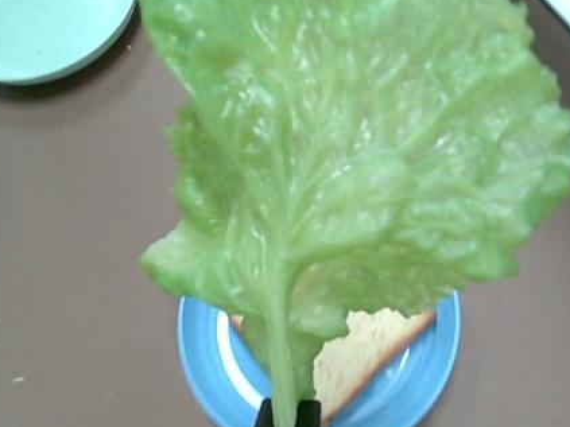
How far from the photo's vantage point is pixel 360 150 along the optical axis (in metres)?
0.121

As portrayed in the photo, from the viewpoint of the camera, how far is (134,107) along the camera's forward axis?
49.6 centimetres

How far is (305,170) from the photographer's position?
4.84 inches

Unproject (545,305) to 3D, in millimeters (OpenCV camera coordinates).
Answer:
(189, 66, 361)

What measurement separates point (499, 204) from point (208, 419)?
1.032 ft

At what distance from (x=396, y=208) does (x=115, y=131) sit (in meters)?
0.416

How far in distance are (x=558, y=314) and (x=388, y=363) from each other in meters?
0.129

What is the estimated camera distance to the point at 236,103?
0.121 m

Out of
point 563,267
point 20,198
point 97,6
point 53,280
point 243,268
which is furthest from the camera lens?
point 97,6

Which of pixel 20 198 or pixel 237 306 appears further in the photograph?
pixel 20 198

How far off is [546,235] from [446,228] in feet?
0.996

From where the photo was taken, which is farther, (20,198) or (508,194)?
(20,198)

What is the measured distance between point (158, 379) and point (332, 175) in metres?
0.319

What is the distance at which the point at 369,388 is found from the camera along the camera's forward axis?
0.354 meters

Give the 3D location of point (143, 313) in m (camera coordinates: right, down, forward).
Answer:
(-0.110, 0.079, 0.416)

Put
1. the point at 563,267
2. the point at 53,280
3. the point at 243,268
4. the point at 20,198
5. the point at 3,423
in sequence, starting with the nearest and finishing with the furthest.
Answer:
the point at 243,268
the point at 563,267
the point at 3,423
the point at 53,280
the point at 20,198

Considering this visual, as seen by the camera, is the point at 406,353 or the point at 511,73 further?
the point at 406,353

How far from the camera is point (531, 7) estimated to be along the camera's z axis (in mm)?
464

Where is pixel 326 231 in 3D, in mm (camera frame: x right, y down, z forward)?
(10, 4, 124)

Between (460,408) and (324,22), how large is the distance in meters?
0.309

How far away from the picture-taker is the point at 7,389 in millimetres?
411

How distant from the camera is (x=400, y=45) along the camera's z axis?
0.116 meters

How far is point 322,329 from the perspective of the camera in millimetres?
137
